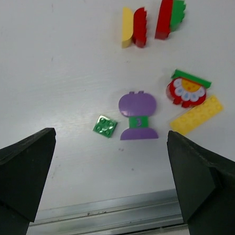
fingertips to the metal rail @ [108, 217] under 10 centimeters? (yes/no)
Answer: No.
Along the gripper's pointing direction, how far is the fingertip plane from the small green plate @ [104, 126] (centimetres)? Round it. Tell me briefly.
Answer: About 12 centimeters along the axis.
how far do the fingers have to go forward to get to the flat yellow plate @ [196, 114]
Use centimetres. Round it. Tell me briefly.
Answer: That'd be 14 centimeters.
Left or right: where is the small green plate @ [104, 126] relative to the jaws? Tell me briefly.
Answer: Should be left.
